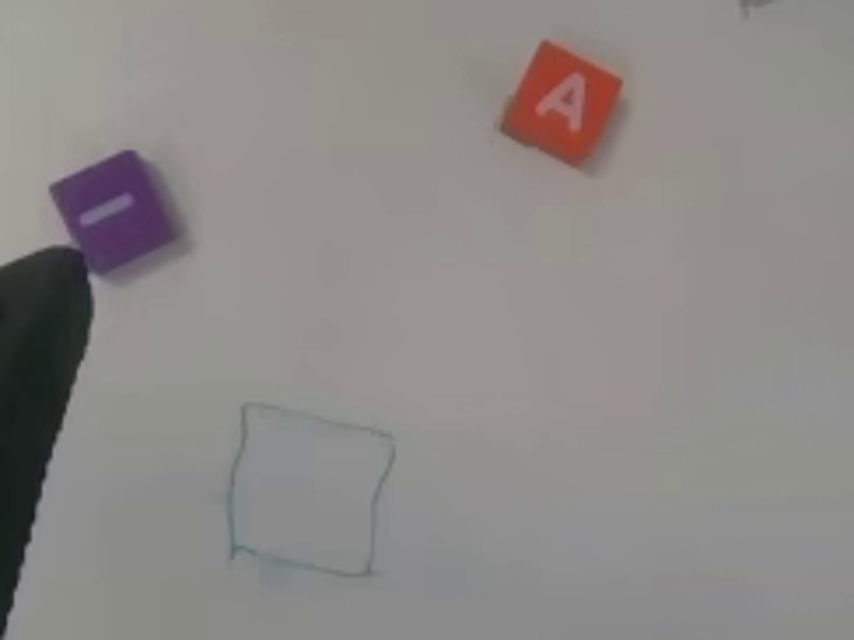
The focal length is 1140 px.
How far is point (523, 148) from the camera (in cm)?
38.4
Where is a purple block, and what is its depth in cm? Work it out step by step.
Pixel: (113, 208)
Endpoints: (92, 168), (136, 256)
Apparent size = √((136 − 92)² + (256 − 168)²) = 98 px
Actual size ≈ 3.1 cm
Depth = focal length × actual size ÷ apparent size = 1140 × 3.1 ÷ 98 = 36.1 cm
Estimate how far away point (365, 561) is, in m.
0.370
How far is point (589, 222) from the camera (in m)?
0.383
